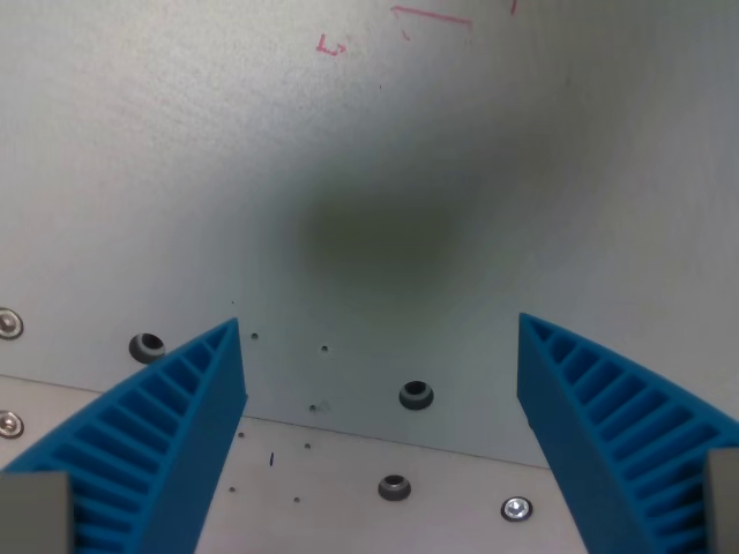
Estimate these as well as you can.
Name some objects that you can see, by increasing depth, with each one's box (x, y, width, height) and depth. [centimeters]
- silver metal screw: [0, 307, 23, 33]; 35.6 cm
- black rubber grommet: [128, 334, 38, 30]; 36.1 cm
- black rubber grommet: [398, 381, 36, 30]; 36.7 cm
- silver metal screw: [0, 411, 24, 28]; 38.3 cm
- black rubber grommet: [378, 474, 33, 27]; 38.8 cm
- silver metal screw: [501, 497, 31, 25]; 39.2 cm

